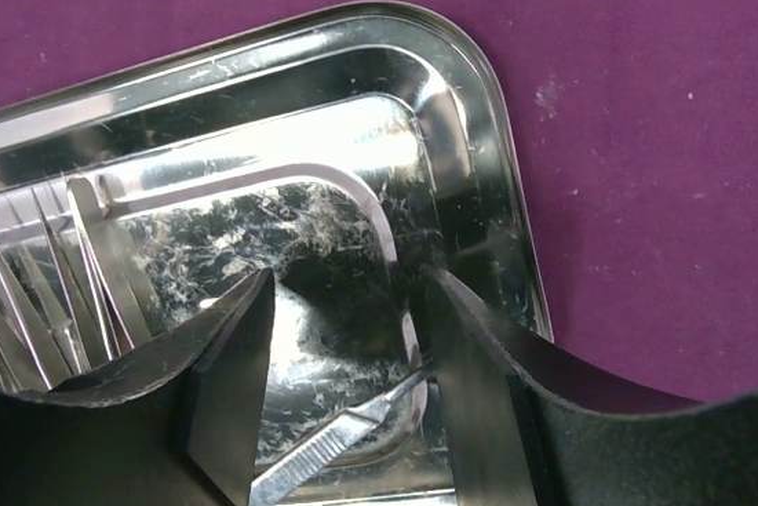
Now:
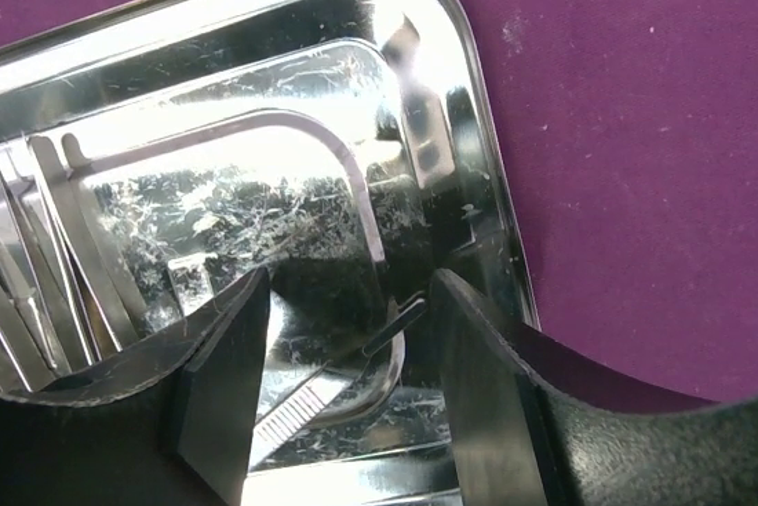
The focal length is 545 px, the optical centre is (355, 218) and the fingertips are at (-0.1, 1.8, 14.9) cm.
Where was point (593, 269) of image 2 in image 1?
[619, 332]
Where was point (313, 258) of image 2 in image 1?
[339, 305]
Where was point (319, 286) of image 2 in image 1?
[344, 333]
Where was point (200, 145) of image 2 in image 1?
[230, 191]
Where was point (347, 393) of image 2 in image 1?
[369, 436]
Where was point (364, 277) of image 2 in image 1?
[388, 327]
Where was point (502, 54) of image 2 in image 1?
[534, 117]
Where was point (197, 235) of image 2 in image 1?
[227, 277]
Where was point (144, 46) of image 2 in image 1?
[178, 94]
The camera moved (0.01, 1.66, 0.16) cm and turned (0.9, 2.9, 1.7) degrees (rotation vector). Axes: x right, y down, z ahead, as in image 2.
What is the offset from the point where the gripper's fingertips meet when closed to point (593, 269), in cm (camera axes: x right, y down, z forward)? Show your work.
In image 1: (619, 332)
Lens distortion: small
Corrected for the turn = (619, 332) rotated by (-0.9, -2.9, -1.7) degrees = (590, 331)
Parallax in y = 331 - 269 = 62 px
Pixels from centre = 331 - 218 = 113 px
Depth = (focal length × move down - pixels from centre × move ahead) / parallax = (545 × 1.66 - 113 × 0.16) / 62 = (904.7 - 18.08) / 62 = 886.62 / 62 = 14.3 cm
Right of the camera = (x - centre x) × depth / focal length = (593 - 355) × 14.3 / 545 = 6.2 cm
Down from the camera = (y - centre y) × depth / focal length = (269 - 218) × 14.3 / 545 = 1.3 cm
From the fingertips = (right, down, depth) - fingertips = (6.2, 1.3, 14.3) - (-0.1, 1.8, 14.9) = (6.3, -0.5, -0.6) cm
Is that point where the fingertips would close? no
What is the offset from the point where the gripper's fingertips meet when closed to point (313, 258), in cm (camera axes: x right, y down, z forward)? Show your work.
In image 1: (339, 305)
Lens distortion: small
Corrected for the turn = (339, 305) rotated by (-0.9, -2.9, -1.7) degrees = (314, 315)
Parallax in y = 315 - 258 = 57 px
Pixels from centre = 315 - 218 = 97 px
Depth = (focal length × move down - pixels from centre × move ahead) / parallax = (545 × 1.66 - 97 × 0.16) / 57 = (904.7 - 15.52) / 57 = 889.18 / 57 = 15.6 cm
Right of the camera = (x - centre x) × depth / focal length = (313 - 355) × 15.6 / 545 = -1.2 cm
Down from the camera = (y - centre y) × depth / focal length = (258 - 218) × 15.6 / 545 = 1.1 cm
From the fingertips = (right, down, depth) - fingertips = (-1.2, 1.1, 15.6) - (-0.1, 1.8, 14.9) = (-1.1, -0.7, 0.7) cm
Is that point where the fingertips would close? maybe
